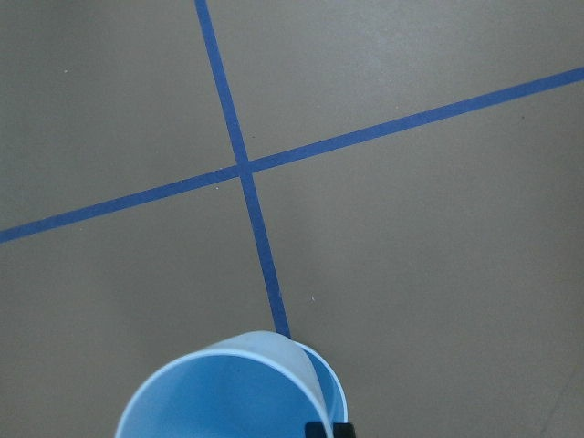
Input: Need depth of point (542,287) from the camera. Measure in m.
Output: 0.296 m.
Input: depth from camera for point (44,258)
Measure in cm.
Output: 33.9 cm.
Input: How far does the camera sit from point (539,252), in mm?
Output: 300 mm.
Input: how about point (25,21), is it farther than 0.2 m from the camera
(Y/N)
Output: Y.
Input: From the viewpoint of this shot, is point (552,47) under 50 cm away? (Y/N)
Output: Y.
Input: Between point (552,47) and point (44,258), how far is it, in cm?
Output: 43.4 cm.
